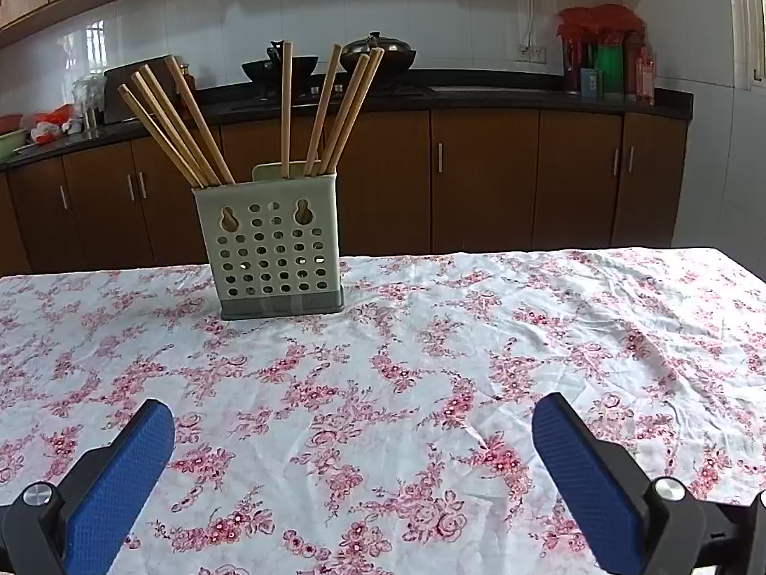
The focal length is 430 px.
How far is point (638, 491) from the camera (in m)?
0.064
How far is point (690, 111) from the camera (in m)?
1.298
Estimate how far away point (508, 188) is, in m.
1.509
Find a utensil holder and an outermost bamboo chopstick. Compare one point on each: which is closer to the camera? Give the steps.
Utensil holder: pixel (271, 230), depth ≈ 38.7 cm
Outermost bamboo chopstick: pixel (127, 94), depth ≈ 29.4 cm
Comparison: 29.4 < 38.7
Closer: outermost bamboo chopstick
